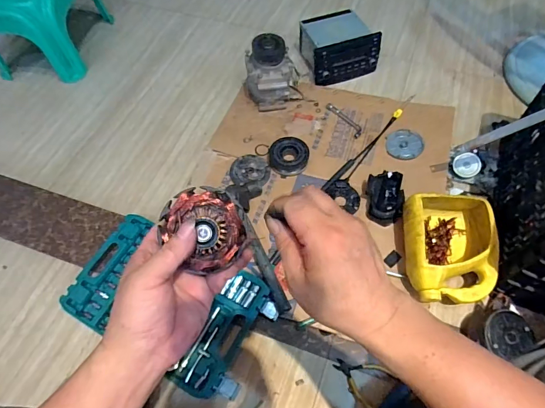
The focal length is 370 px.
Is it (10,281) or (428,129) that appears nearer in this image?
(10,281)

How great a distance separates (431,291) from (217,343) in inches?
17.47

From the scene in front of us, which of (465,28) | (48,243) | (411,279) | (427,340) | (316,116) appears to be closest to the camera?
(427,340)

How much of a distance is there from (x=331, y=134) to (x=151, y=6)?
979mm

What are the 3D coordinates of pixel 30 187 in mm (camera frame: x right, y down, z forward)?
(-661, -46, 1033)

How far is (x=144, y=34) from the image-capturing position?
1.369 metres

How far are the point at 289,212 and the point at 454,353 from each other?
0.155 meters

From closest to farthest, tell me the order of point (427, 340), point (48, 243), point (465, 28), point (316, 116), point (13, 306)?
1. point (427, 340)
2. point (13, 306)
3. point (48, 243)
4. point (316, 116)
5. point (465, 28)

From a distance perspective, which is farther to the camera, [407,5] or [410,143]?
[407,5]

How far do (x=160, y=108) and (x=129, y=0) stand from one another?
2.257 feet

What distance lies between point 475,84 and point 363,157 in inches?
18.87

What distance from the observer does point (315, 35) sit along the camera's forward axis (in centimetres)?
110.2

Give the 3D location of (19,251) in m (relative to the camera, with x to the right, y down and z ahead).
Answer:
(-0.618, 0.117, 0.927)

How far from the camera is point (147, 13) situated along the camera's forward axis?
1.446m

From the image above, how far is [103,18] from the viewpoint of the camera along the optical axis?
143.6 centimetres

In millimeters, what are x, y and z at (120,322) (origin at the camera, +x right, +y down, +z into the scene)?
(-112, 88, 275)

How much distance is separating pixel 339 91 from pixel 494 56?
0.556m

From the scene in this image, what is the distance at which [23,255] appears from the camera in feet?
3.007

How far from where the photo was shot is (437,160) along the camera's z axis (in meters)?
0.946

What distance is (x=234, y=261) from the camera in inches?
13.48

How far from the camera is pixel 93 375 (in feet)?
0.903

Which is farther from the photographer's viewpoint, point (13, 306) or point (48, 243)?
point (48, 243)

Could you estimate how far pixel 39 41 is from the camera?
3.842 ft
